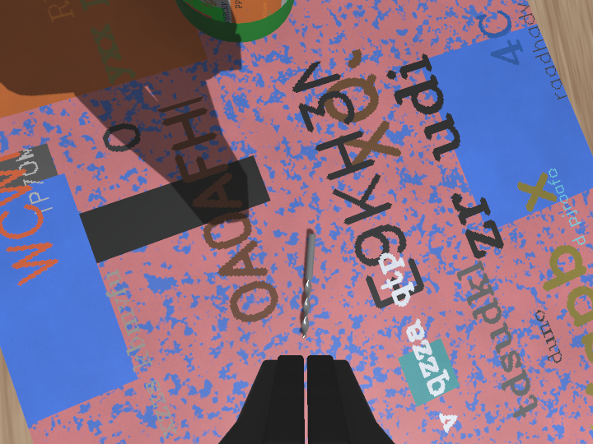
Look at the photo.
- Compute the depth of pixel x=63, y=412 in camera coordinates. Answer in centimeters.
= 14.9
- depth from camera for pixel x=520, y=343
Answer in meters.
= 0.179
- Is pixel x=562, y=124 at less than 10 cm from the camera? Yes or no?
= No.
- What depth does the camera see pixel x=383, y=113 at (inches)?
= 7.1
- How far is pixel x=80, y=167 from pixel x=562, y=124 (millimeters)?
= 268
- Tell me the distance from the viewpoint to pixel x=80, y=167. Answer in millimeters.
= 159
